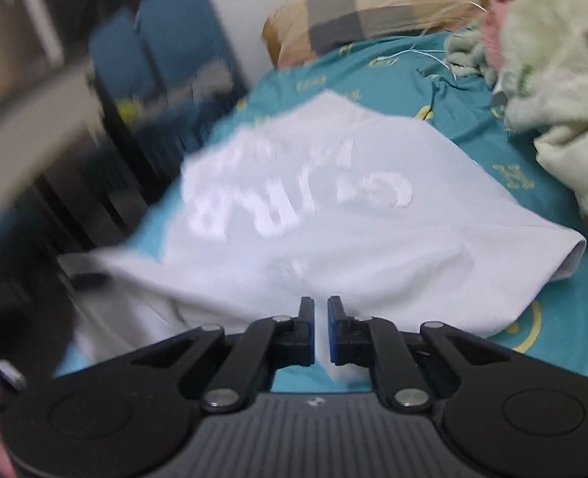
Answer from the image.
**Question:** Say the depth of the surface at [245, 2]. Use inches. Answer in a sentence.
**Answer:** The surface at [245, 2] has a depth from the camera of 41.7 in.

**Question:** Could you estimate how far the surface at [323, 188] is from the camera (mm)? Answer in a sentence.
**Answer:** In camera coordinates, the surface at [323, 188] has a depth of 297 mm.

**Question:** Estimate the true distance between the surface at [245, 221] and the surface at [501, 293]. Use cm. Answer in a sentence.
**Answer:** The surface at [245, 221] and the surface at [501, 293] are 21.6 cm apart.

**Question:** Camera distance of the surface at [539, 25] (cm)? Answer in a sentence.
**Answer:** The camera sees the surface at [539, 25] at a depth of 22.1 cm.

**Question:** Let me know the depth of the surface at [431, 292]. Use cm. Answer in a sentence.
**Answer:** The surface at [431, 292] is at a depth of 18.2 cm.

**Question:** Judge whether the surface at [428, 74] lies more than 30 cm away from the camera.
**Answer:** yes

